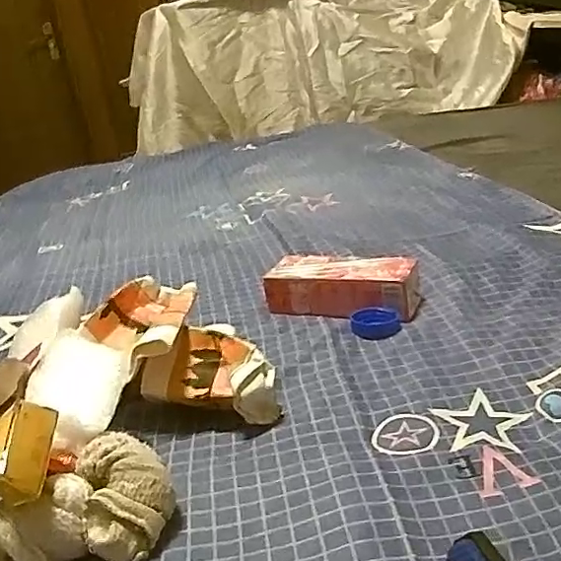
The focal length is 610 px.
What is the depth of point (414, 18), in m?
1.47
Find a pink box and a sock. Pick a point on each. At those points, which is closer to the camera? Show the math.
Pink box: at (342, 283), depth ≈ 48.9 cm
Sock: at (99, 501), depth ≈ 28.9 cm
Compare the depths: 28.9 < 48.9
Answer: sock
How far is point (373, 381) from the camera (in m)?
0.40
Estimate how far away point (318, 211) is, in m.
0.76
